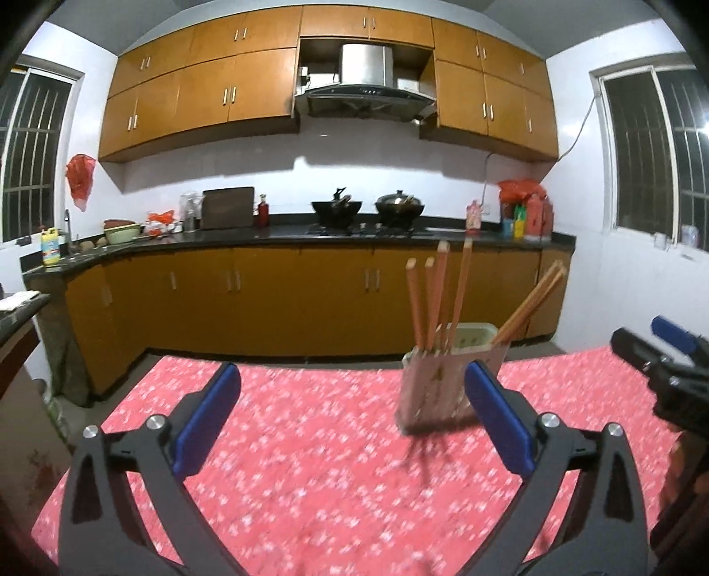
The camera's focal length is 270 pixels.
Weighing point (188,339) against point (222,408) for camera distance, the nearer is point (222,408).
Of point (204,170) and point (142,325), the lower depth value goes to point (142,325).
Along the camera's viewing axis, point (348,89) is 1.26m out.
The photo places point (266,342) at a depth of 1.54m.
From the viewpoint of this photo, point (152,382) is 0.39m away.
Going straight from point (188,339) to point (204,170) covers 1.25m.
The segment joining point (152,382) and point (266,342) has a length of 1.17m.
